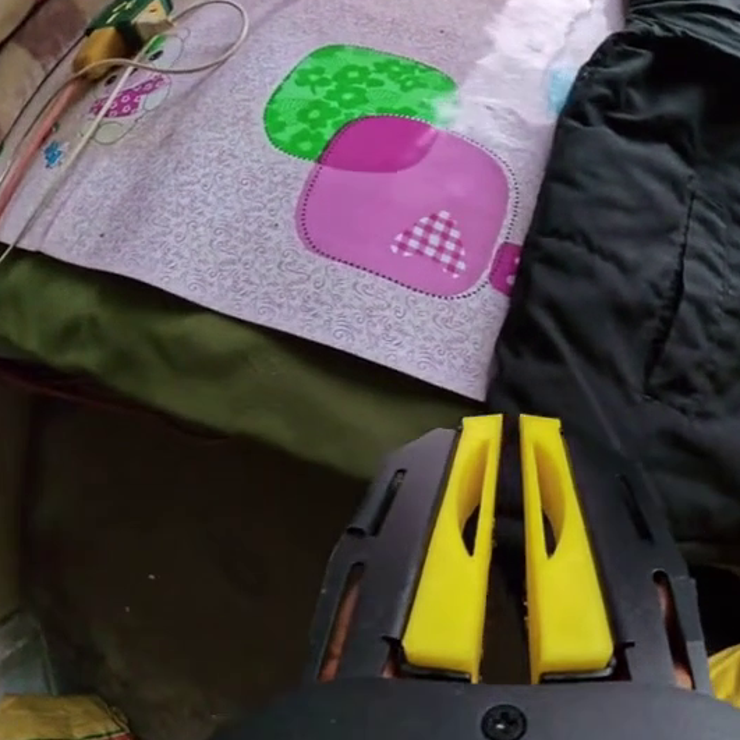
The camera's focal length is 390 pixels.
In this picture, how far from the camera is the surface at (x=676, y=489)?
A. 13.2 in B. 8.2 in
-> B.
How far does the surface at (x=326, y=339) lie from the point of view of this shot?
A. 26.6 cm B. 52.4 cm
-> A.
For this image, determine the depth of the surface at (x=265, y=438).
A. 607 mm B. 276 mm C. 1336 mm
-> B.
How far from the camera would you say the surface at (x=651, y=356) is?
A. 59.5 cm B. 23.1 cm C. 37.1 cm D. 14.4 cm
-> B.
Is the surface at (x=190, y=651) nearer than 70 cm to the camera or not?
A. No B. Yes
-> A.
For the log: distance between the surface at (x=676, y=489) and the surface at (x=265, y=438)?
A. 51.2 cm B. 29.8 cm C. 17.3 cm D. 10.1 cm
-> B.
